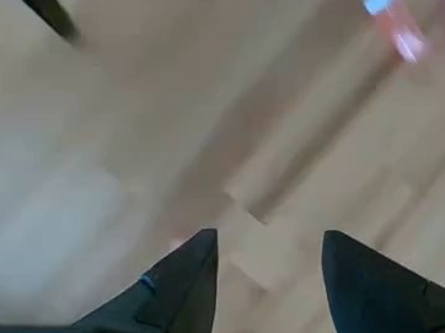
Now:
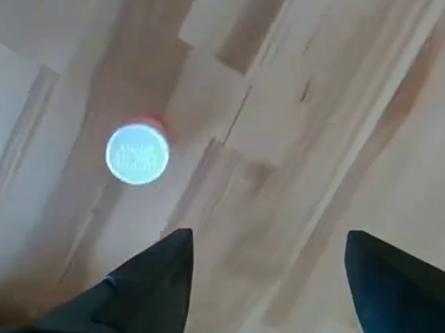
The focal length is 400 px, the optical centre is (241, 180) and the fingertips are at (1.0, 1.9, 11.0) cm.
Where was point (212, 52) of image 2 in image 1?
[245, 205]
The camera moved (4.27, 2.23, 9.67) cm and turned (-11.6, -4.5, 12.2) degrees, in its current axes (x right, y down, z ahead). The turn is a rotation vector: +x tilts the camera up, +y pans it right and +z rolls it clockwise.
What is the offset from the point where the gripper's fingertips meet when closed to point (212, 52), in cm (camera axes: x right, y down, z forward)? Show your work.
Match in image 1: (245, 205)
Lens distortion: small
With the camera's turn undone = (245, 205) rotated by (11.6, 4.5, -12.2) degrees = (273, 119)
Disparity in y = 119 - 52 = 67 px
Pixels from centre = 119 - 180 = -61 px
Depth = (focal length * move down - pixels from centre * move ahead) / disparity = (400 * 2.23 - (-61) * 9.67) / 67 = (892 - (-589.87)) / 67 = 1481.87 / 67 = 22.1 cm
Right of the camera = (x - centre x) * depth / focal length = (212 - 241) * 22.1 / 400 = -1.6 cm
Down from the camera = (y - centre y) * depth / focal length = (52 - 180) * 22.1 / 400 = -7.1 cm
Offset = (right, down, depth) - fingertips = (-1.6, -7.1, 22.1) - (1.0, 1.9, 11.0) = (-2.6, -9.0, 11.1) cm
If I closed now, would that point be between the fingertips? no
